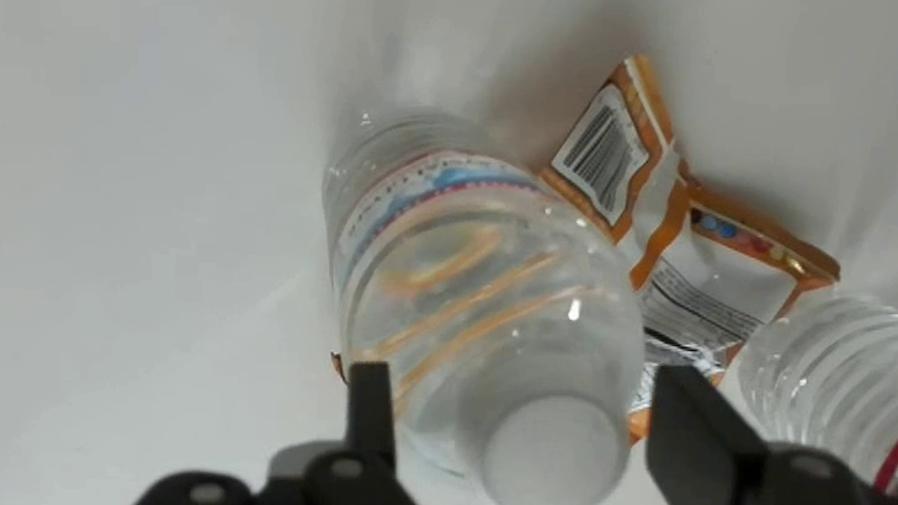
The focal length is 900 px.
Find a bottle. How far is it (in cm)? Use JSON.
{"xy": [484, 297], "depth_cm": 16.5}
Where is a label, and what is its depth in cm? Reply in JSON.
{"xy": [440, 174], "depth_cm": 20.1}
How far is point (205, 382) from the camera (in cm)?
35.1
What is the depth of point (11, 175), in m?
0.316
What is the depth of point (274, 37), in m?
0.305
